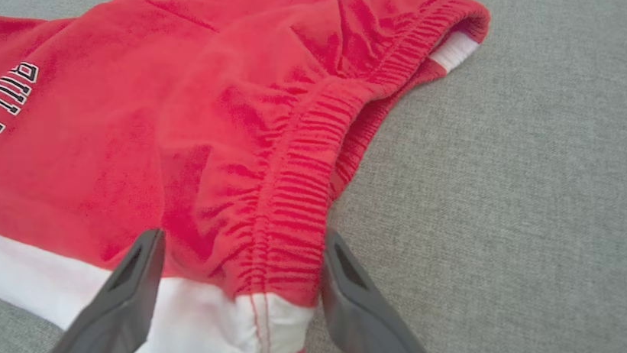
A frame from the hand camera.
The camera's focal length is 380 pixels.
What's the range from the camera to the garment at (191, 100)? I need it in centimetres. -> 13.7
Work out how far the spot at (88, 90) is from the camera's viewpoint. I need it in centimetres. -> 18.1
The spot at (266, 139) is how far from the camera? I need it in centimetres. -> 12.3
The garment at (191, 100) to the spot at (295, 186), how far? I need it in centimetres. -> 5.7
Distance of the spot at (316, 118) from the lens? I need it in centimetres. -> 12.8
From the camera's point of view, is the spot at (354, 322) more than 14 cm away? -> no
